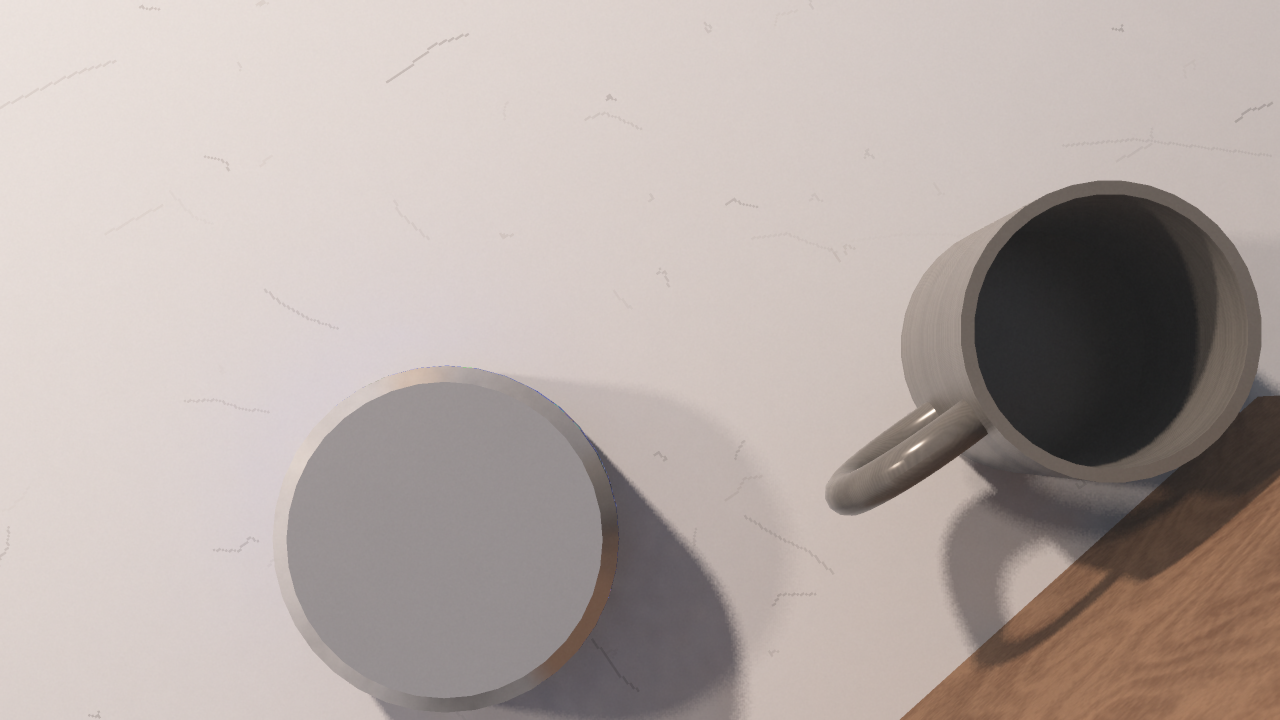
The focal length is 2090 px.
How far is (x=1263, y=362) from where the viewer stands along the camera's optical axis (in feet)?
1.803

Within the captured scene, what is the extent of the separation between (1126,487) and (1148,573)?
0.071m

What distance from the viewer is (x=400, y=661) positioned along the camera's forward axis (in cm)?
50.9

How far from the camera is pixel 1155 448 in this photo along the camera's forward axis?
1.566 ft

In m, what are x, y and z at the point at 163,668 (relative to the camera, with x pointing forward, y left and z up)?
(0.542, 0.124, -0.080)

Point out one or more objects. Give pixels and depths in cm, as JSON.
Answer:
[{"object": "mug", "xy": [1070, 346], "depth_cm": 54.5}]

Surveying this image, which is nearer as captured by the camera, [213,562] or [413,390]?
[413,390]

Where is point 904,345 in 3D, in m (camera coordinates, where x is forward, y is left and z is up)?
(0.542, -0.069, 0.004)

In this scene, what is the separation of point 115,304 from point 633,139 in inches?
5.59

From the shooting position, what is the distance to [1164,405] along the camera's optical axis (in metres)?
0.508

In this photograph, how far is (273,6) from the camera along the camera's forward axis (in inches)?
21.59

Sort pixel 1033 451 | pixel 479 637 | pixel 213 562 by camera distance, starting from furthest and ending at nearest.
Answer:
pixel 213 562
pixel 479 637
pixel 1033 451

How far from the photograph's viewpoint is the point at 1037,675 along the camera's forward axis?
1.566ft

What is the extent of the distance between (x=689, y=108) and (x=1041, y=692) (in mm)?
181

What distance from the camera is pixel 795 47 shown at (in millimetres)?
550

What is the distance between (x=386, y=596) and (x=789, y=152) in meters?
0.156

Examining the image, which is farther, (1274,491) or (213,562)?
(213,562)

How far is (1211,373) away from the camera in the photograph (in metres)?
0.480
